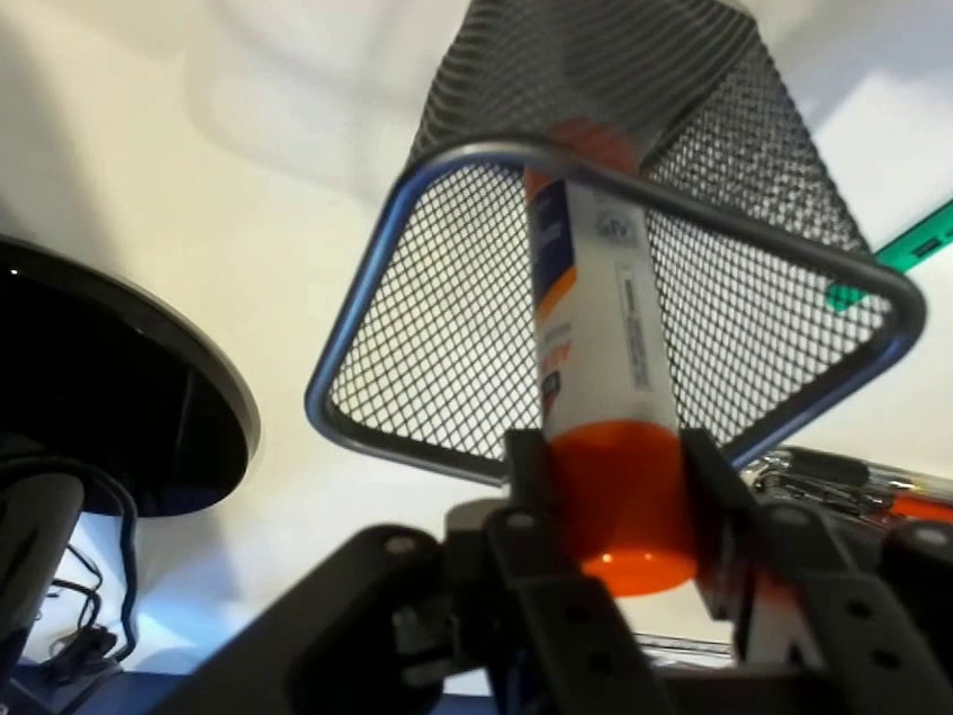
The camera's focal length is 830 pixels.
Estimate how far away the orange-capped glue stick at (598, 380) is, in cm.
16.1
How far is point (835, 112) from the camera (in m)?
0.232
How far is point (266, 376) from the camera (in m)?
0.364
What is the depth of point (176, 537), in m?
0.513
